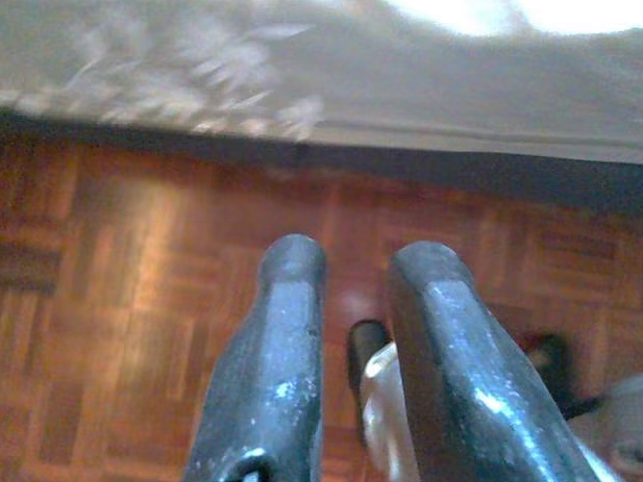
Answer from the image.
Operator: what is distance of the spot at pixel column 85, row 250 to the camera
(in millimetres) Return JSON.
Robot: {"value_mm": 681}
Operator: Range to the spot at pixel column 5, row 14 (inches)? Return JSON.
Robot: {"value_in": 12.6}
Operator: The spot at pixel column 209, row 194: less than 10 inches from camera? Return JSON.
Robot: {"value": false}
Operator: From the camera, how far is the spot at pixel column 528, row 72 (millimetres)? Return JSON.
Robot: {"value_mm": 303}
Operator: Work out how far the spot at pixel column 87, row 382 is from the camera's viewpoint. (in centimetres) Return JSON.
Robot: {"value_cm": 66.2}
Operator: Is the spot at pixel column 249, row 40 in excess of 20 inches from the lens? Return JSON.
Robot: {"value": false}
